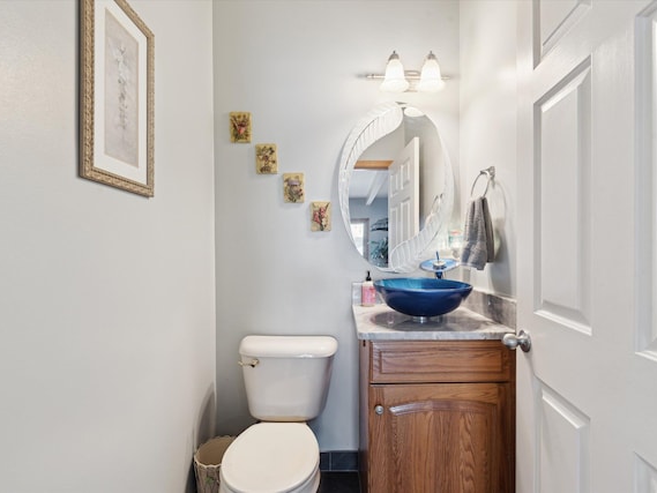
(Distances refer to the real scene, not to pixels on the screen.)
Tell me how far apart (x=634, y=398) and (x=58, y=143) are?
124 cm

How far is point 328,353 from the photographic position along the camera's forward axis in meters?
1.64

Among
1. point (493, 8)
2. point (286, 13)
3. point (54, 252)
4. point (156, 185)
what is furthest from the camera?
point (286, 13)

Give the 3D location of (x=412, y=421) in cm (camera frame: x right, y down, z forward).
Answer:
(31, 64, 126)

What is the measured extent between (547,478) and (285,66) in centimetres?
201

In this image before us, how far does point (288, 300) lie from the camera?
73.7 inches

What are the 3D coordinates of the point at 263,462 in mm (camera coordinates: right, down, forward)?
(-231, 776, 1260)

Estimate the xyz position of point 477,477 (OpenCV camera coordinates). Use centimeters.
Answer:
(53, 83, 123)

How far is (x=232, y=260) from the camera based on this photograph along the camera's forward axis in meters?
1.87

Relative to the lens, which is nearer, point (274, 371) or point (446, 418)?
point (446, 418)

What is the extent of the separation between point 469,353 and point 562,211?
66 cm

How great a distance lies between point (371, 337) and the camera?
50.4 inches

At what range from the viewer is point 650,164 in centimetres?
57

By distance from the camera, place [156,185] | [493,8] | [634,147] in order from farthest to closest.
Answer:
[493,8]
[156,185]
[634,147]

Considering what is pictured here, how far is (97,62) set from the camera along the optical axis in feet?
2.93

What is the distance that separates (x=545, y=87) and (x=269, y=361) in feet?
4.82

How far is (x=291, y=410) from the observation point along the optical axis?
164 centimetres

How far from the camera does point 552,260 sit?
2.81 ft

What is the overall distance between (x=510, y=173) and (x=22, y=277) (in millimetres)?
1489

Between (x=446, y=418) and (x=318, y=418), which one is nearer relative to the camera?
(x=446, y=418)

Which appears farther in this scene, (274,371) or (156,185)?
(274,371)

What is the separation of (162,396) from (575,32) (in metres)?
1.59

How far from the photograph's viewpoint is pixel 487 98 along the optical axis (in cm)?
153
